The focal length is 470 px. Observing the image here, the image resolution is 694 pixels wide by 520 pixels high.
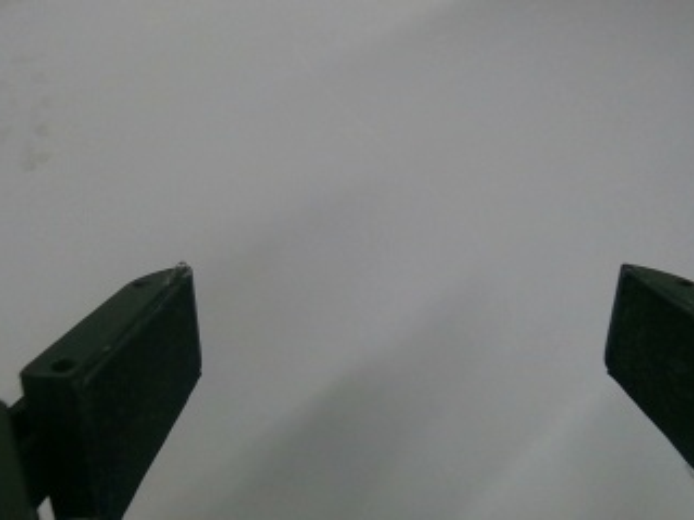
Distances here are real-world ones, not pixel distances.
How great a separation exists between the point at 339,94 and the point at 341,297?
119 mm

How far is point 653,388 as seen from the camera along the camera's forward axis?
8.4 cm

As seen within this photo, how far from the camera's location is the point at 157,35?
27.6 cm

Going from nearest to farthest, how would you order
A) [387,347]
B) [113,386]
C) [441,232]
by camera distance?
[113,386]
[387,347]
[441,232]

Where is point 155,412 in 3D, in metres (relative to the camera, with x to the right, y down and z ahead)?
(-0.032, 0.026, 0.080)

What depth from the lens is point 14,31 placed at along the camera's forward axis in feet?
0.930

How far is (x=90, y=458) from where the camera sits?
0.063 m

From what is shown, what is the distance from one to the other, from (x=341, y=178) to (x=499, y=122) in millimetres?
82

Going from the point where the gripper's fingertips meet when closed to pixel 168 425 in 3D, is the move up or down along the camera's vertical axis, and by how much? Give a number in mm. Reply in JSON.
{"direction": "down", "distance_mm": 22}

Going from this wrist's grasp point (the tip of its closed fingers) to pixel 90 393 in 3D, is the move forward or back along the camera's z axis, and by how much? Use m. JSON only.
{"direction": "back", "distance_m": 0.051}

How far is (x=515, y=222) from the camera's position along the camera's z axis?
18.5cm

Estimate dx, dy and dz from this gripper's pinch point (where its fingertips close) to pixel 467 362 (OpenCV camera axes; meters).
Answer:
(0.028, 0.026, 0.037)

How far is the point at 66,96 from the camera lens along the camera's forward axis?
0.243 meters

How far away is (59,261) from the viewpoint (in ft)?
0.593

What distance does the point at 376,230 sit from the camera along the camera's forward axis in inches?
7.25

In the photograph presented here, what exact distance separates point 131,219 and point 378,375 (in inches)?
4.69

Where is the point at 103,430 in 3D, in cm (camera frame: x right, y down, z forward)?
(-3.4, 2.4, 6.5)

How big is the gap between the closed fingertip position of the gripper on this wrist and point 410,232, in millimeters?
73

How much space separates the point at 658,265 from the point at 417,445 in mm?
112

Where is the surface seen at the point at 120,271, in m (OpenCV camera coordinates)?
(-0.085, 0.004, 0.177)

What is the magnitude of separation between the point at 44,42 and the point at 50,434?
0.295 metres

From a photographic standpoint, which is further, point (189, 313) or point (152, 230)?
point (152, 230)

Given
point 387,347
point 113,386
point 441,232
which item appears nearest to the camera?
point 113,386

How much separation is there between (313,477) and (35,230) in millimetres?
149

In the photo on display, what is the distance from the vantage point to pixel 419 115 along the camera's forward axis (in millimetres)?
225

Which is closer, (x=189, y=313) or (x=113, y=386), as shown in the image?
(x=113, y=386)

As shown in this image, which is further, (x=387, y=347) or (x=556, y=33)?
(x=556, y=33)
